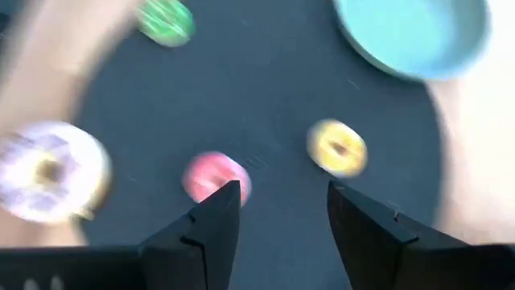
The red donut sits 12.9 cm from the gripper's fingertips.
